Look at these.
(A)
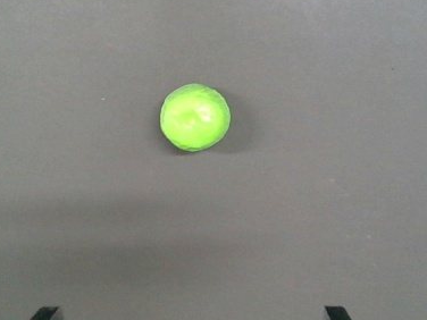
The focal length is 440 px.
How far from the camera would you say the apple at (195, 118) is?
Its depth is about 45.3 centimetres.
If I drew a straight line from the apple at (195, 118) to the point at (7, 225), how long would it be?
It comes to 30.4 centimetres.
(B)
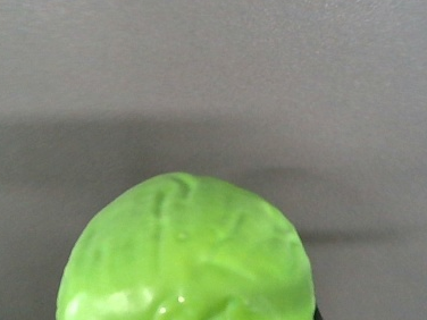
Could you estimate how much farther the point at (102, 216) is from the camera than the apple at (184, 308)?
Looks like 2.3 centimetres.
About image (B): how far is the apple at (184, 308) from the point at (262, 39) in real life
Estimated: 12.0 centimetres.
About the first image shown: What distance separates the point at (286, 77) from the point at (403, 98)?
That's roughly 13.9 centimetres.
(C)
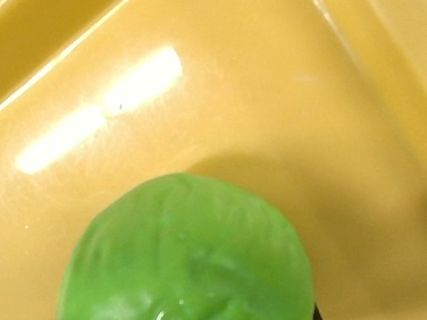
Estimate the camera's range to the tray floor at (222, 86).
15.7 centimetres or so.
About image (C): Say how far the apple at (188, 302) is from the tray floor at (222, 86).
8.6 centimetres
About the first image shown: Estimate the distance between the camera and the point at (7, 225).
Its depth is about 56.9 centimetres.
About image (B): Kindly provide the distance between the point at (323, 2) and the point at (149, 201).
About 11.2 centimetres, straight-line.
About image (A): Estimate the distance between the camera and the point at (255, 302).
The point at (255, 302) sits about 57.1 centimetres away.
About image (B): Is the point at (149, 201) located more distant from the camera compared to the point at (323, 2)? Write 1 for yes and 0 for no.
0
